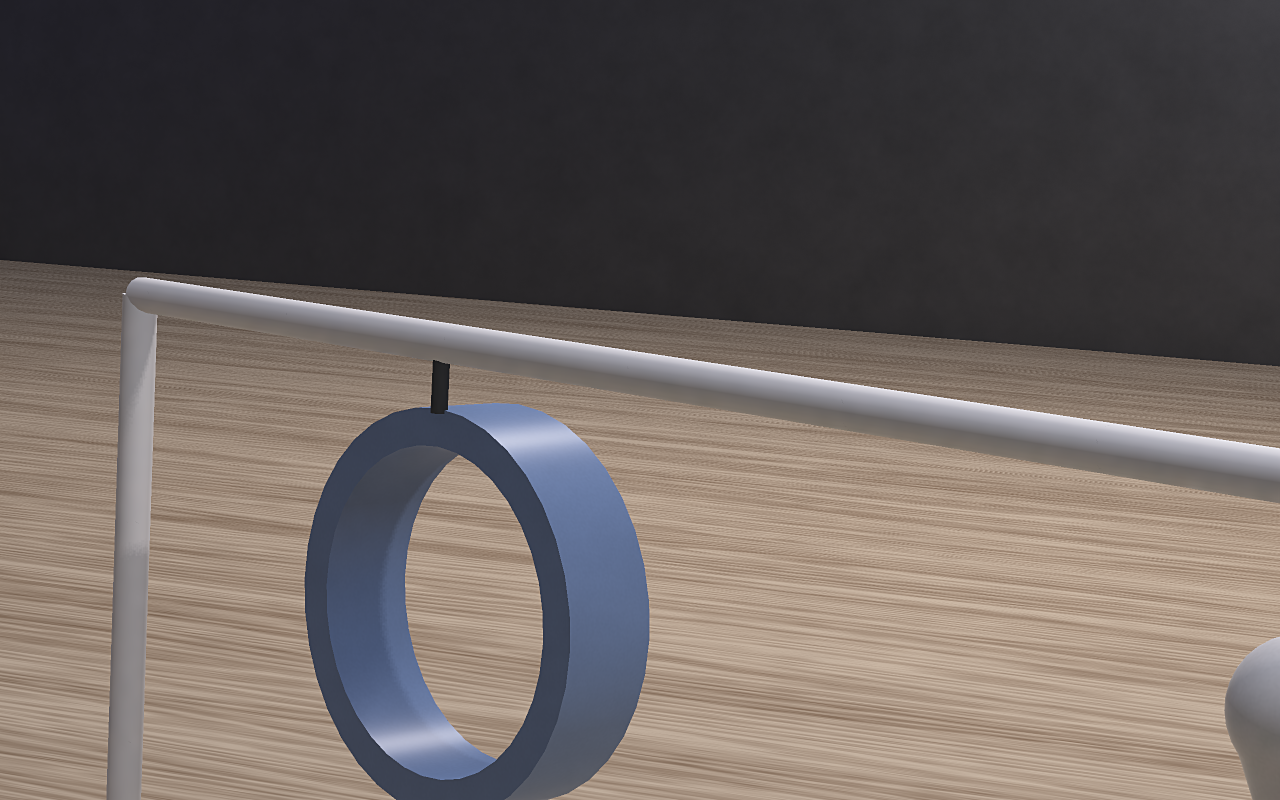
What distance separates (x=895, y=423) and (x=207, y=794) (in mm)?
607

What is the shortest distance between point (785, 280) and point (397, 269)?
0.586m

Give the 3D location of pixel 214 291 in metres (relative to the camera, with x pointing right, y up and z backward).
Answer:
(-0.105, 0.027, -0.625)

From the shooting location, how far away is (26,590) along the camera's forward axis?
139.7cm

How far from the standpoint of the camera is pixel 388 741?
1.942 ft

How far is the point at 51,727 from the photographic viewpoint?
110.5cm

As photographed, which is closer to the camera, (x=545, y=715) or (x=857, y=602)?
(x=545, y=715)

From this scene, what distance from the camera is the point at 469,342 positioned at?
55.4 cm

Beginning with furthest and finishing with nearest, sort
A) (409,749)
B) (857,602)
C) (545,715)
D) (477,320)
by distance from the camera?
(477,320), (857,602), (409,749), (545,715)

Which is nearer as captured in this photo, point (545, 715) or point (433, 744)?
point (545, 715)

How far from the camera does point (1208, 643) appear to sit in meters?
1.432

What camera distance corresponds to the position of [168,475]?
183.7 cm

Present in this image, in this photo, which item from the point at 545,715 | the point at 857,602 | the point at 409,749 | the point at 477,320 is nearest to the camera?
the point at 545,715

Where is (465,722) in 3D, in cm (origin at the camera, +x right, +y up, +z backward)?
(-8.0, -14.7, -115.5)

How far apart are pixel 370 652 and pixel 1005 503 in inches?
53.73

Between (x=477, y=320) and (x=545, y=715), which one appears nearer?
(x=545, y=715)

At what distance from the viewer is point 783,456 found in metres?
2.127

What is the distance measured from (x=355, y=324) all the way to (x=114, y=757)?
0.154 m

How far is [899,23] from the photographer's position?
11.137 ft

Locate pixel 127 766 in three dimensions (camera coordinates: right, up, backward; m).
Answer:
(-0.134, -0.096, -0.661)

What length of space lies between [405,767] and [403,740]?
0.013 meters

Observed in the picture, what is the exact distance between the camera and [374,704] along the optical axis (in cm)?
60.0

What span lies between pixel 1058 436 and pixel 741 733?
2.410 ft
